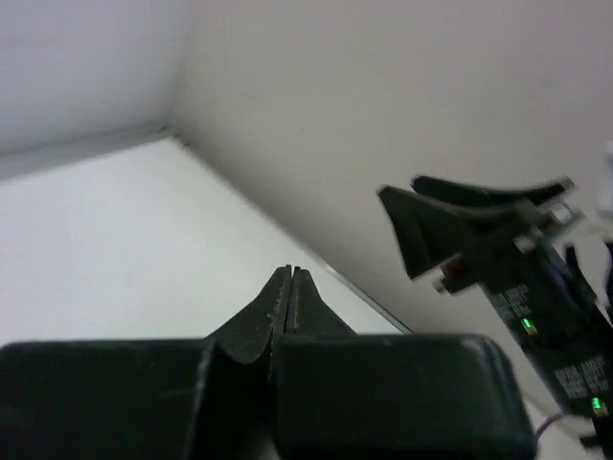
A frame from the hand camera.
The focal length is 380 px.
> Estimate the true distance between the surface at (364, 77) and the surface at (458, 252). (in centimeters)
Approximately 41.1 centimeters.
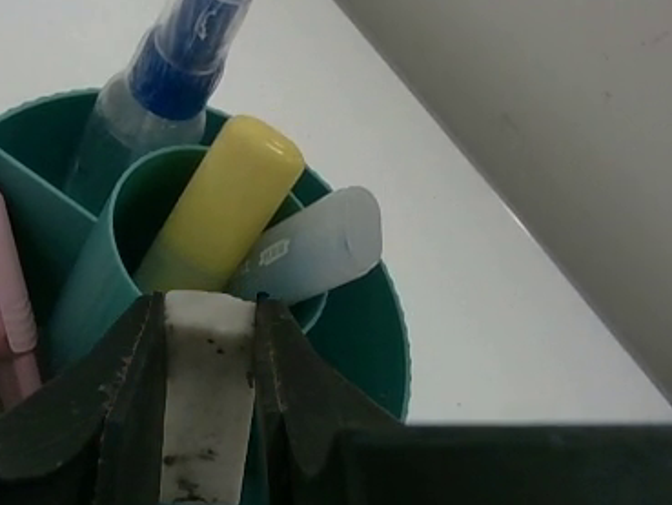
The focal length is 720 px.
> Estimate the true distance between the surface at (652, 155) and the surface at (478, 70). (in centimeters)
Approximately 13.3 centimeters.
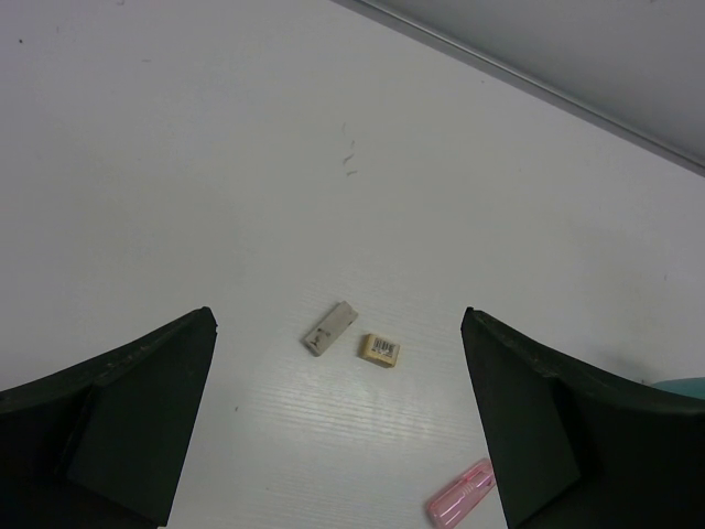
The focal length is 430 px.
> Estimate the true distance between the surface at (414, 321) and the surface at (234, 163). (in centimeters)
Approximately 23.8 centimeters.
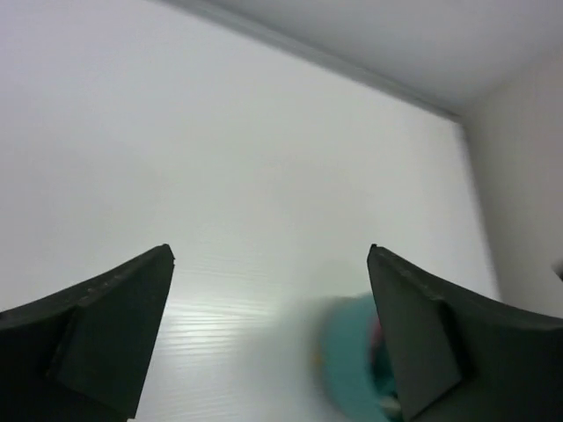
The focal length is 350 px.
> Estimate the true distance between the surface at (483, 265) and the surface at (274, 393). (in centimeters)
Approximately 44.6 centimeters.
